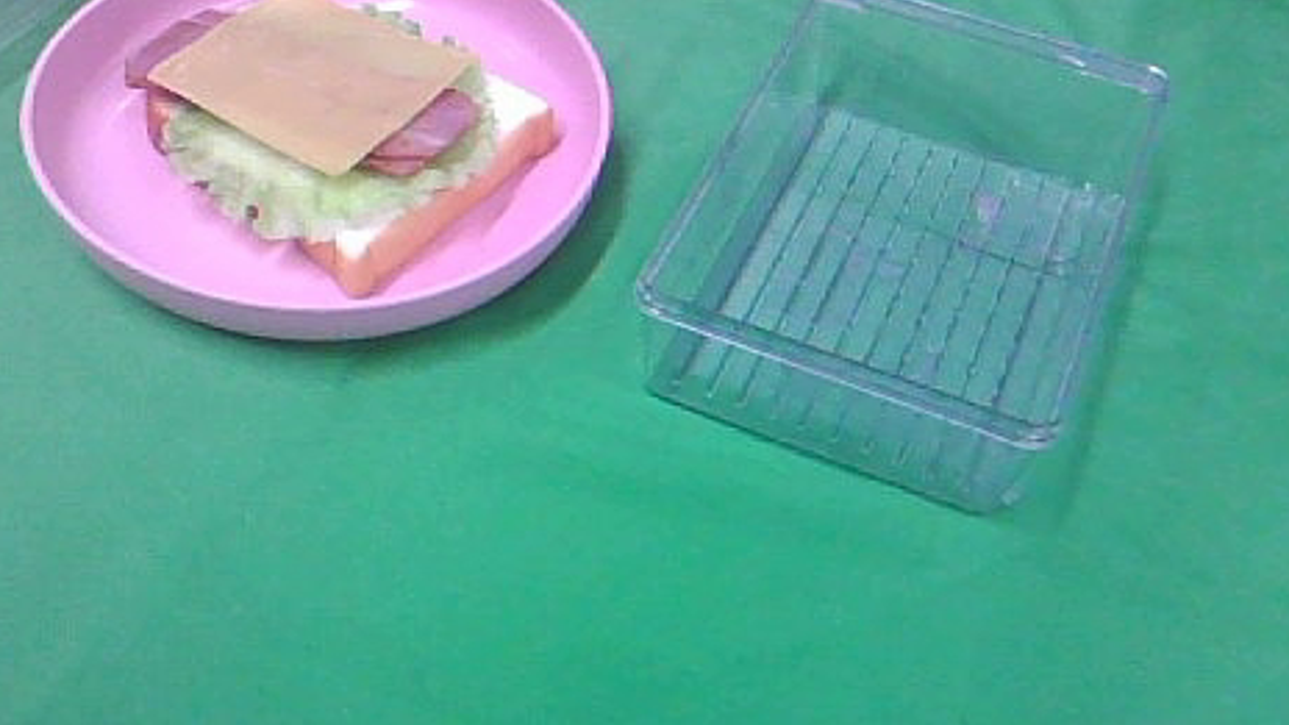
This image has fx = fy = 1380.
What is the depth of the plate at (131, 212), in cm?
47.1
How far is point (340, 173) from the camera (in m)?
0.467
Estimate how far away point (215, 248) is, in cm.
48.2
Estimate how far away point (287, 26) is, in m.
0.511
